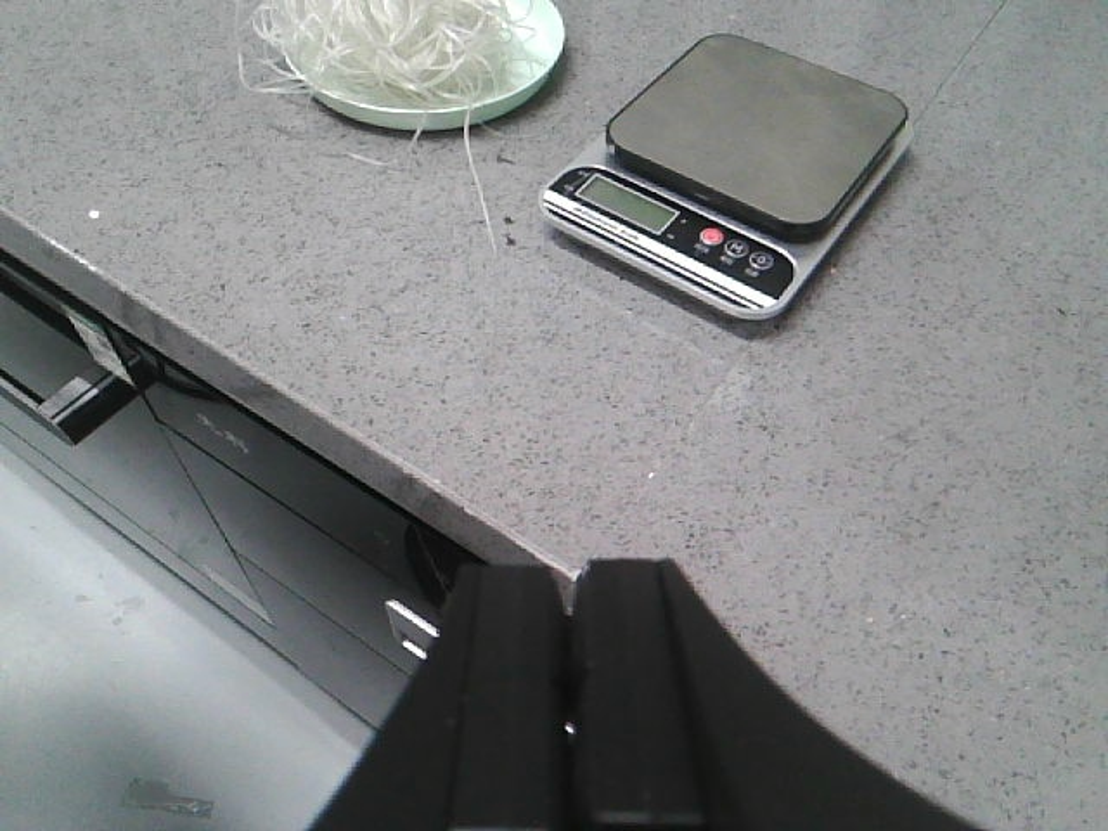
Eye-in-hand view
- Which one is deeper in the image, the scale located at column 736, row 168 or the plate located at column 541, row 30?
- The plate
